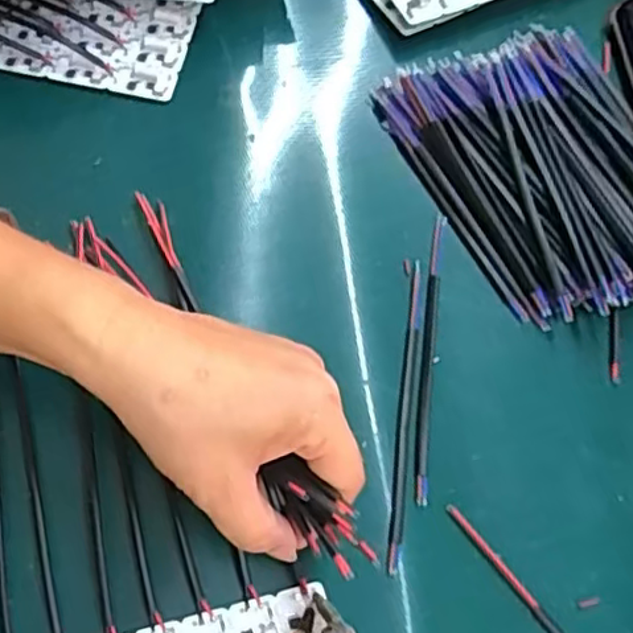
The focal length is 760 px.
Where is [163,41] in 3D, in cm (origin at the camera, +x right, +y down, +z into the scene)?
(-8.5, -15.2, 41.1)

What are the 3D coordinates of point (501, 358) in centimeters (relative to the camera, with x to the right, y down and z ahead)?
(8.2, 1.9, 37.2)

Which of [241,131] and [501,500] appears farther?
[241,131]

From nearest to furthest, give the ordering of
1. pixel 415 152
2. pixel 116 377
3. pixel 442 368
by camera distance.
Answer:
1. pixel 116 377
2. pixel 442 368
3. pixel 415 152

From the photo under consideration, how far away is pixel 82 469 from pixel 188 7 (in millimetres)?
260

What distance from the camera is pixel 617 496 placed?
35.4 cm

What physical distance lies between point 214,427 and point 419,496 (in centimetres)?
11.3

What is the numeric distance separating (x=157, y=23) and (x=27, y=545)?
0.935 ft

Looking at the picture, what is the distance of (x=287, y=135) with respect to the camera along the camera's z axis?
399 mm

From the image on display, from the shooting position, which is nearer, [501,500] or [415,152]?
[501,500]

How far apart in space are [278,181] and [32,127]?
138 millimetres

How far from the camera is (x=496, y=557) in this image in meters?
0.336

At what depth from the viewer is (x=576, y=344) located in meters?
0.379

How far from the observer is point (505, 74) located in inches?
16.16

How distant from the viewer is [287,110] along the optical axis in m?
0.405

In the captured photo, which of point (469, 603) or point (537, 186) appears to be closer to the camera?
point (469, 603)

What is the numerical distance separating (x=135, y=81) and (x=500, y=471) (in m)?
0.267

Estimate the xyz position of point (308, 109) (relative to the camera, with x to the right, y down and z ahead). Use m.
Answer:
(-0.006, -0.110, 0.407)

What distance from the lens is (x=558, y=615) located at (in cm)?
32.9

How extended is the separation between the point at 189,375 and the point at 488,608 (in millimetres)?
162

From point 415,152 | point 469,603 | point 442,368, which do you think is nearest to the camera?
point 469,603

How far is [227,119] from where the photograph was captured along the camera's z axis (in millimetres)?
398

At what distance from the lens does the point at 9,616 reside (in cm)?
29.6
